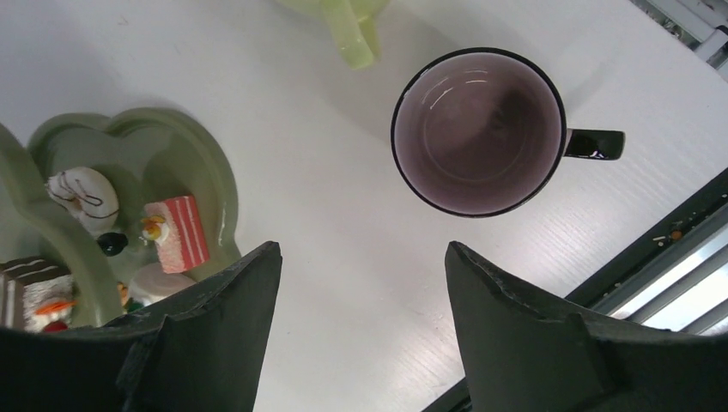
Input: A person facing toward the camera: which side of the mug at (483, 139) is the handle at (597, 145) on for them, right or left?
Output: left
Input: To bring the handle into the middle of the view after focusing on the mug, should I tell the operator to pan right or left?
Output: right
